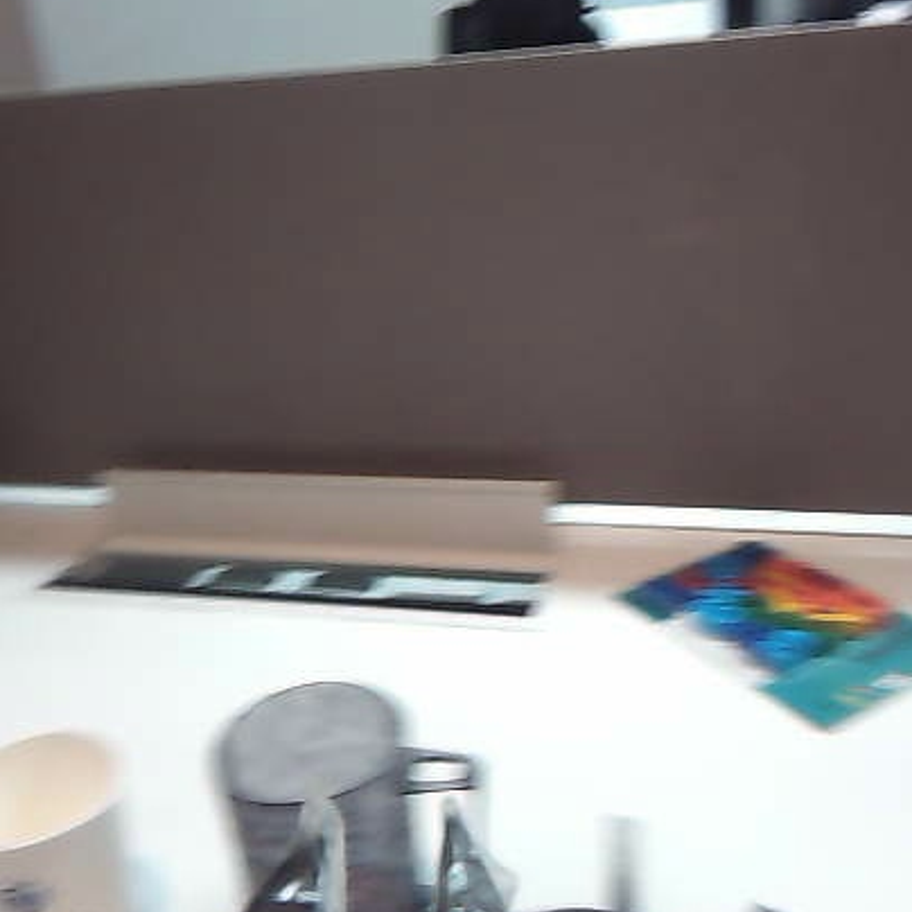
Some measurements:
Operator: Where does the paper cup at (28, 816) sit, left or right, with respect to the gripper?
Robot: Left
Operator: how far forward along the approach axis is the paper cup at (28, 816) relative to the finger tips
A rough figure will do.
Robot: 22 cm
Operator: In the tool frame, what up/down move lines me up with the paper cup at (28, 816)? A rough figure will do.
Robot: Down by 29 cm
